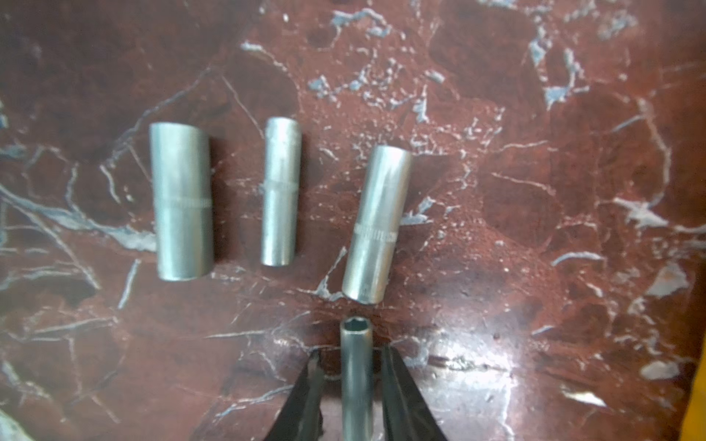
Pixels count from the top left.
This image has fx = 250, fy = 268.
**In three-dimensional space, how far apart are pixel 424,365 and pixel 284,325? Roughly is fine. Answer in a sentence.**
The straight-line distance between pixel 424,365 and pixel 284,325 is 57 mm.

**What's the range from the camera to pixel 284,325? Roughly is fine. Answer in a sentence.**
Relative to the camera, pixel 284,325 sits at a depth of 98 mm.

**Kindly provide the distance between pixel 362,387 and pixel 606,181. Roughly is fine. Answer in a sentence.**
Pixel 362,387 and pixel 606,181 sit about 110 mm from each other.

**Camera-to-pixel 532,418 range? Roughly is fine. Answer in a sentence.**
From the look of it, pixel 532,418 is 96 mm from the camera.

